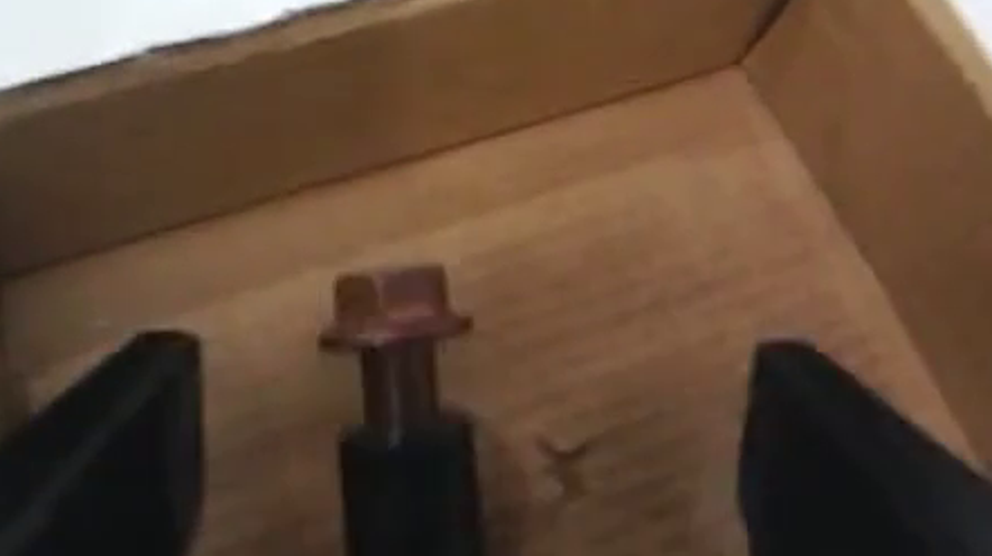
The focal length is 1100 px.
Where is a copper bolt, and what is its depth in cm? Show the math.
Pixel: (393, 319)
Opposite edges: (364, 271), (436, 410)
Span in the image = √((436 − 364)² + (410 − 271)²) = 157 px
Physical span ≈ 1.9 cm
Distance from the camera = focal length × physical span ÷ span in the image = 1100 × 1.9 ÷ 157 = 13.3 cm
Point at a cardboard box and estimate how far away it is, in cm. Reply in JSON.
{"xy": [676, 144], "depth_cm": 19.9}
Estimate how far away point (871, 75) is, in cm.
18.1
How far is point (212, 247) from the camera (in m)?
0.179
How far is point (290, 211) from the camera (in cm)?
18.3
